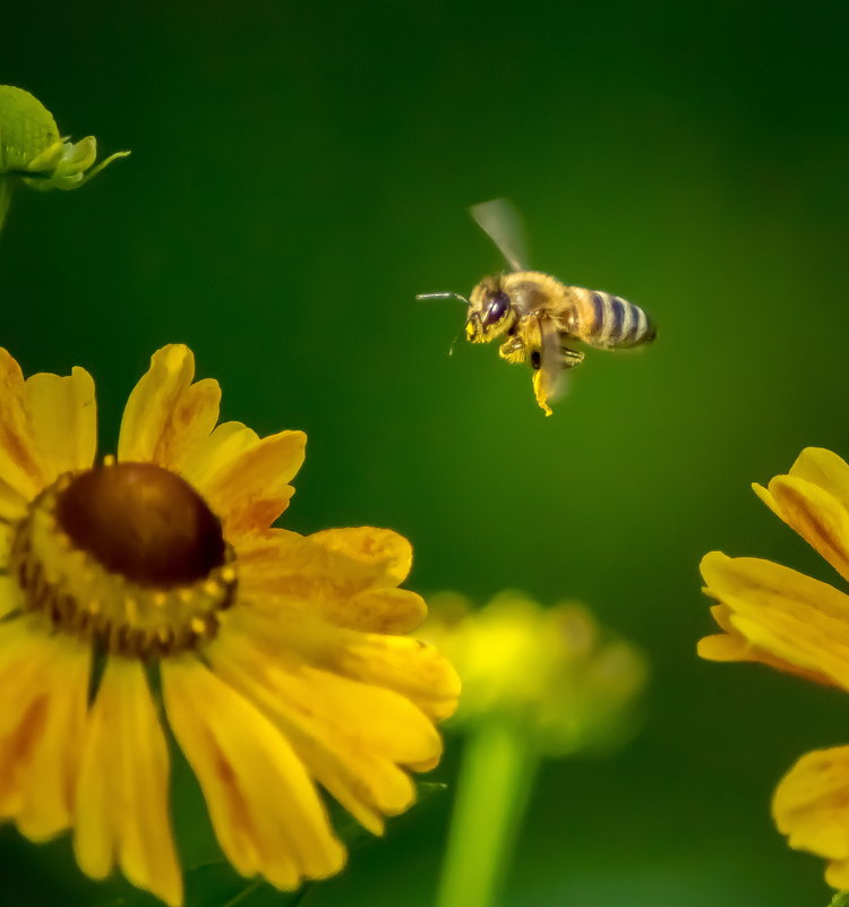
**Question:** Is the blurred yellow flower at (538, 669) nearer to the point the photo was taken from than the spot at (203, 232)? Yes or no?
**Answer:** Yes

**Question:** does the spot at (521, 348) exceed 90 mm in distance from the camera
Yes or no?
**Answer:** Yes

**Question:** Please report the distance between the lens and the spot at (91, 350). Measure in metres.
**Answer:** 0.193 m from the camera.

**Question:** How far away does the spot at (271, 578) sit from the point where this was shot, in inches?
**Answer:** About 4.2 in from the camera.

